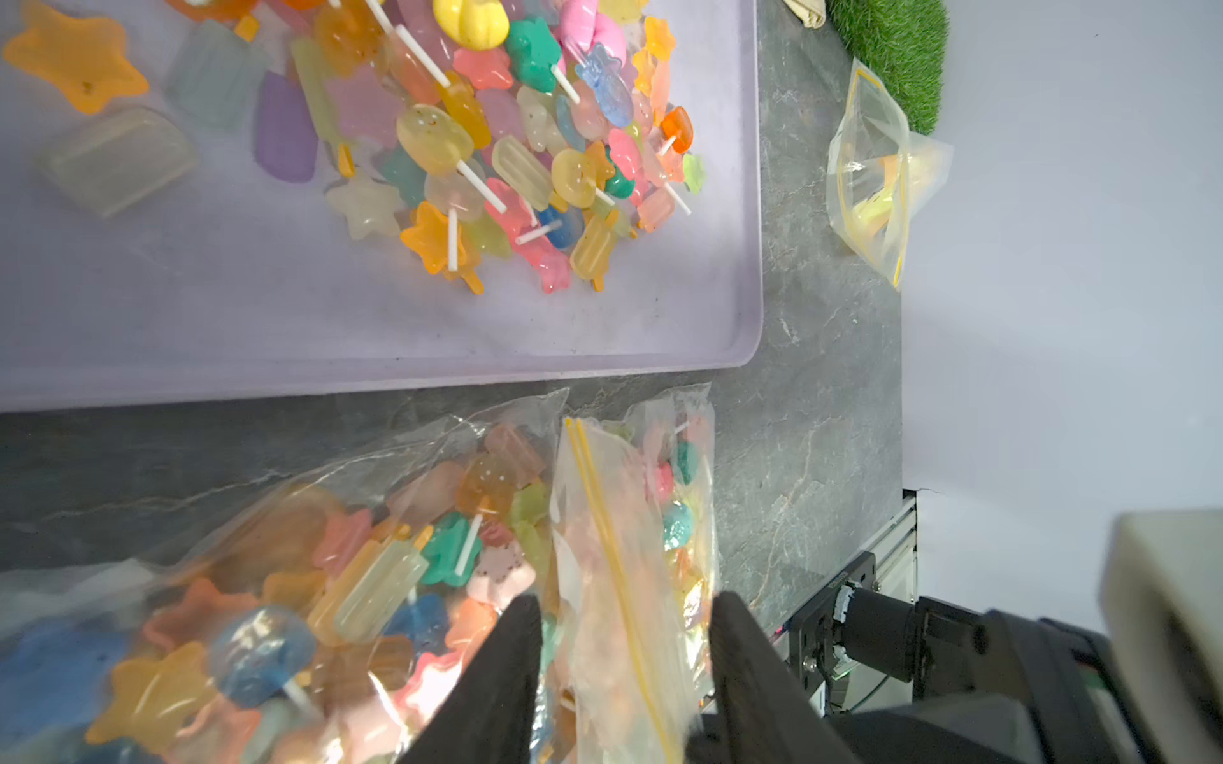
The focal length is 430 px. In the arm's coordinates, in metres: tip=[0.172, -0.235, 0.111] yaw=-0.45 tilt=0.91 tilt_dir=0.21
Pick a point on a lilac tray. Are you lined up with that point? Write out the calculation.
Lilac tray: at (210, 295)
Going straight down, the gripper lands at: (456, 536)
Offset right in the picture ≈ -0.064 m
Offset up in the picture ≈ 0.072 m
Picture right, in the arm's axes = (cos(yaw), sin(yaw)) = (cos(-0.45), sin(-0.45)) = (0.900, -0.435)
Picture up, in the arm's axes = (-sin(yaw), cos(yaw)) = (0.435, 0.900)
Move = offset right × picture right + offset up × picture up = -0.064 × (0.900, -0.435) + 0.072 × (0.435, 0.900) = (-0.026, 0.093) m
New position = tip + move = (0.172, -0.235) + (-0.026, 0.093) = (0.146, -0.142) m
Length of the move = √((-0.026)² + 0.093²) = 0.097 m
Lined up (within 0.02 m)? 0.097 ≥ 0.02, so no
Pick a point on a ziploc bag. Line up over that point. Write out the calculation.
Ziploc bag: at (295, 648)
Going straight down, the gripper lands at: (456, 536)
Offset right in the picture ≈ -0.046 m
Offset up in the picture ≈ -0.018 m
Picture right, in the arm's axes = (cos(yaw), sin(yaw)) = (cos(-0.45), sin(-0.45)) = (0.900, -0.435)
Picture up, in the arm's axes = (-sin(yaw), cos(yaw)) = (0.435, 0.900)
Move = offset right × picture right + offset up × picture up = -0.046 × (0.900, -0.435) + (-0.018) × (0.435, 0.900) = (-0.049, 0.004) m
New position = tip + move = (0.172, -0.235) + (-0.049, 0.004) = (0.123, -0.231) m
Length of the move = √((-0.049)² + 0.004²) = 0.049 m
Lined up already (within 0.02 m)? 0.049 ≥ 0.02, so no
